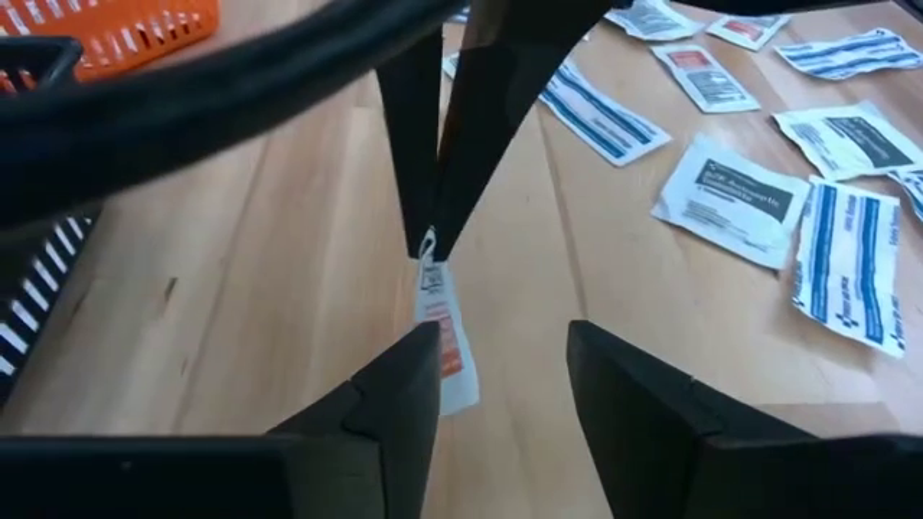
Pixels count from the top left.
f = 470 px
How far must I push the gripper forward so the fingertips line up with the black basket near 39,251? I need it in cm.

3.1 cm

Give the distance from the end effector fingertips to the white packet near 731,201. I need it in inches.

5.5 in

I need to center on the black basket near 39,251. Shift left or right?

left

